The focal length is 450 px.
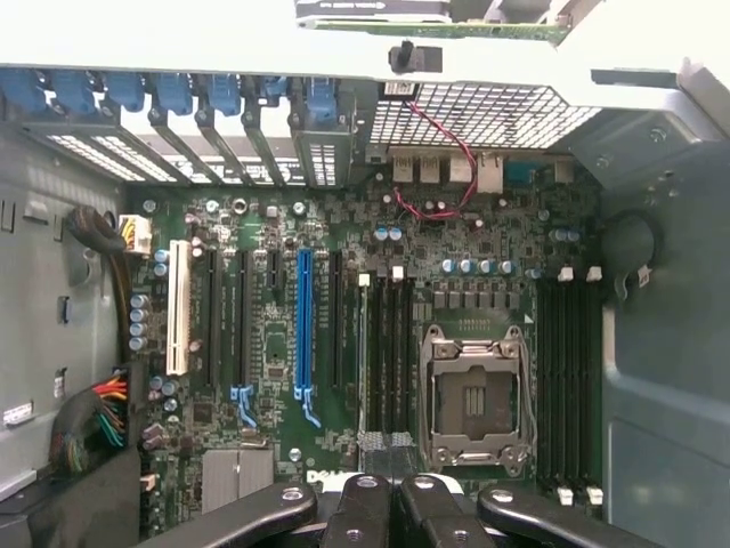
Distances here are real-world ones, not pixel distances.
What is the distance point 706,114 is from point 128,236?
302 millimetres

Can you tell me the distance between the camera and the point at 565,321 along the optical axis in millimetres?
313

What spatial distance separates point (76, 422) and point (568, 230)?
325mm

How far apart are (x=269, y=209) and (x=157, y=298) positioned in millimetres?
95

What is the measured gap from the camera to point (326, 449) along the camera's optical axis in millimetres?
301

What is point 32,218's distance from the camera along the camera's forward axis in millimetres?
213

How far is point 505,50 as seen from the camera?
164 mm

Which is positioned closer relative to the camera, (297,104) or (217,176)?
(297,104)

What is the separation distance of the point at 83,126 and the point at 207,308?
13.2cm

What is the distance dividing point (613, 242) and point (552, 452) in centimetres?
15.0

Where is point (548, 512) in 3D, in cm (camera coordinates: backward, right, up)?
(-9.5, 3.9, -5.0)

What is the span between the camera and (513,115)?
23.1 centimetres

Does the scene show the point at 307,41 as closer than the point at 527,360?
Yes

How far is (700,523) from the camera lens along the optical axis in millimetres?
230

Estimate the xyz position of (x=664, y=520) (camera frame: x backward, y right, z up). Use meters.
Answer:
(-0.255, 0.173, -0.138)

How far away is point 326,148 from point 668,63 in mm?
152

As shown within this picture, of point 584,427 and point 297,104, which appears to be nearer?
point 297,104

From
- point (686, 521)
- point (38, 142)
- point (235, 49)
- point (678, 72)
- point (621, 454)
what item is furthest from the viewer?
point (621, 454)

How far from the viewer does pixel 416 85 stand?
0.17 m

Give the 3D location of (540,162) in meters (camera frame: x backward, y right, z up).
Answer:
(-0.300, 0.118, 0.078)

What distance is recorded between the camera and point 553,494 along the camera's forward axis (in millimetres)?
297

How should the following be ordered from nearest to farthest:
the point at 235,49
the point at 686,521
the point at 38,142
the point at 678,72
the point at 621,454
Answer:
the point at 235,49 < the point at 678,72 < the point at 38,142 < the point at 686,521 < the point at 621,454

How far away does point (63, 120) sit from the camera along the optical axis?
0.20 meters
